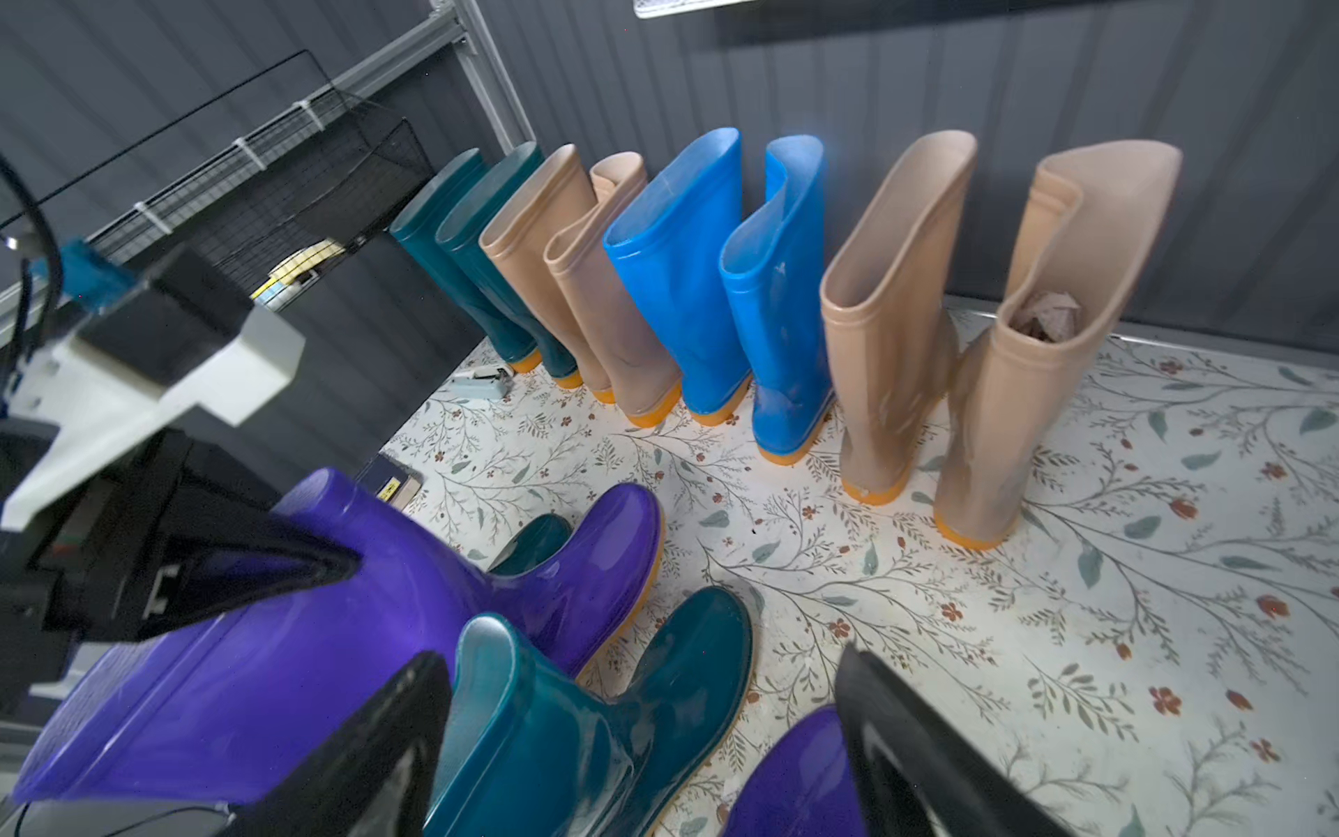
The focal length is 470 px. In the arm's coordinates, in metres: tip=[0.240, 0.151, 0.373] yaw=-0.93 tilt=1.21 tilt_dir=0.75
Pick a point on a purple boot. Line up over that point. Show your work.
Purple boot: at (202, 710)
Spot straight below the gripper: (784, 806)
Error right in the picture ≈ -0.240 m
Error up in the picture ≈ 0.021 m
Picture right, in the arm's axes = (cos(yaw), sin(yaw)) = (cos(-0.93), sin(-0.93)) = (0.598, -0.802)
Picture up, in the arm's axes = (-sin(yaw), cos(yaw)) = (0.802, 0.598)
Move = error right · picture right + error up · picture up = -0.240 · (0.598, -0.802) + 0.021 · (0.802, 0.598) = (-0.127, 0.205) m
New position = tip + move = (0.240, 0.151) + (-0.127, 0.205) = (0.113, 0.356) m
Length of the move = √((-0.127)² + 0.205²) = 0.241 m
Lined up before the move (within 0.02 m)? 0.241 ≥ 0.02, so no
